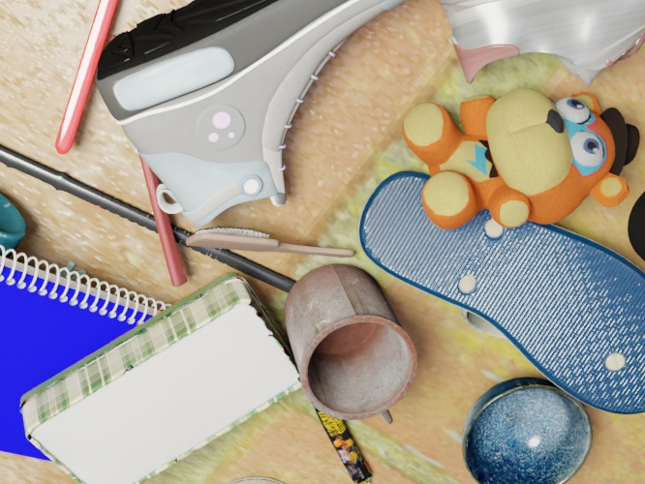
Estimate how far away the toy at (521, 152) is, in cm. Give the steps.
Edges: (428, 170), (640, 137)
True size parallel to the image plane: about 16.0 cm
Apparent size = sqrt((640 - 428)^2 + (170 - 137)^2) = 215 px
Focal length: about 890 px
Depth = focal length * true size / apparent size = 890 * 16.0 / 215 = 66.2 cm
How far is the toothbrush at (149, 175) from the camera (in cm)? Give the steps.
Edges: (119, 34), (179, 286)
True size parallel to the image plane: about 19.6 cm
Apparent size = sqrt((179 - 119)^2 + (286 - 34)^2) = 259 px
Depth = focal length * true size / apparent size = 890 * 19.6 / 259 = 67.4 cm
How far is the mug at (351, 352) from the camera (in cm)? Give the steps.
Edges: (346, 264), (346, 420)
True size parallel to the image plane: about 12.6 cm
Apparent size = 420 - 264 = 156 px
Depth = focal length * true size / apparent size = 890 * 12.6 / 156 = 71.9 cm
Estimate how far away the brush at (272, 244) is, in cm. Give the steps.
Edges: (185, 239), (352, 250)
True size parallel to the image plane: about 13.1 cm
Apparent size = sqrt((352 - 185)^2 + (250 - 239)^2) = 167 px
Depth = focal length * true size / apparent size = 890 * 13.1 / 167 = 69.8 cm
